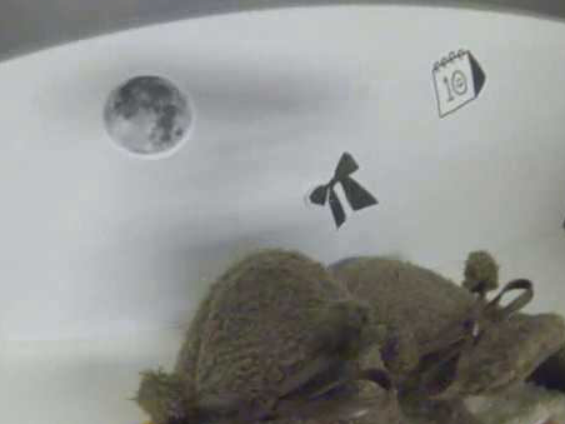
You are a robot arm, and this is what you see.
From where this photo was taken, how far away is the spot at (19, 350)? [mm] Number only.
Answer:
223
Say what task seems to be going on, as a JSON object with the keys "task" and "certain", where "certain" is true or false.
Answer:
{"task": "possibly handling or picking up soft fuzzy items", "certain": false}
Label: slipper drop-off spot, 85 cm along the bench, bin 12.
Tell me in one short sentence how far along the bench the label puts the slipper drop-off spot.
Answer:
The label puts it 85 cm along the bench.
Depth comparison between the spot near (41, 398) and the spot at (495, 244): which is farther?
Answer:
spot at (495, 244)
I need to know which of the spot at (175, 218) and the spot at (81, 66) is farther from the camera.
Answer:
spot at (175, 218)
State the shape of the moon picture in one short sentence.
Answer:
The moon picture is round.
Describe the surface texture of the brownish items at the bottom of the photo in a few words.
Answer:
fuzzy, nubby and fleecy
